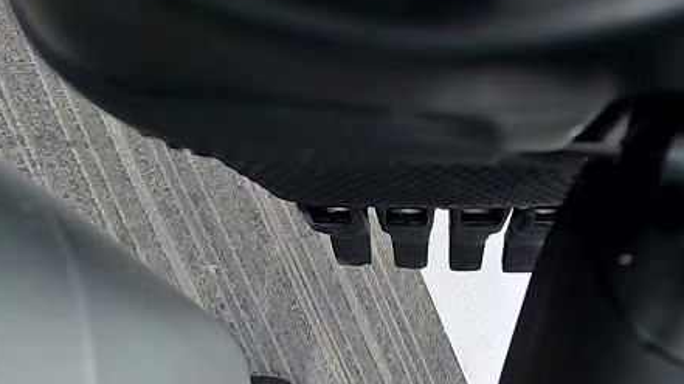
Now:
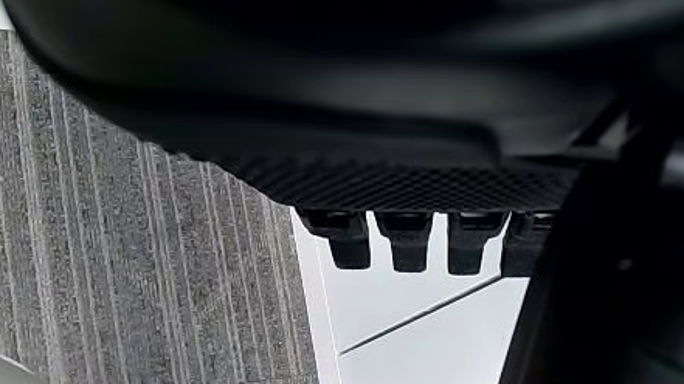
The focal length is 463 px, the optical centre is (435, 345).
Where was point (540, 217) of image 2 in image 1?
on the gripper
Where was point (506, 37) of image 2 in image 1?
on the gripper
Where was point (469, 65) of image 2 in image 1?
on the gripper
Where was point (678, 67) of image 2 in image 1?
on the gripper
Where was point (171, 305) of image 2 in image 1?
hidden
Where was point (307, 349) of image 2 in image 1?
hidden
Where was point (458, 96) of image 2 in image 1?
on the gripper
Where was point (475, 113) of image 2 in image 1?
on the gripper
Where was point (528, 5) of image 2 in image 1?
on the gripper
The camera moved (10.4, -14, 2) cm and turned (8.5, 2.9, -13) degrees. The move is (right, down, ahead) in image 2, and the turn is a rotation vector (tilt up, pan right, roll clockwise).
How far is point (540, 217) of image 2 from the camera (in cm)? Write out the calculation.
Same point in image 1: it moves with the camera, so can't triangulate
Depth ≈ 9.9 cm
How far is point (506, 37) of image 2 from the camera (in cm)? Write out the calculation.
Same point in image 1: it moves with the camera, so can't triangulate
Depth ≈ 3.9 cm
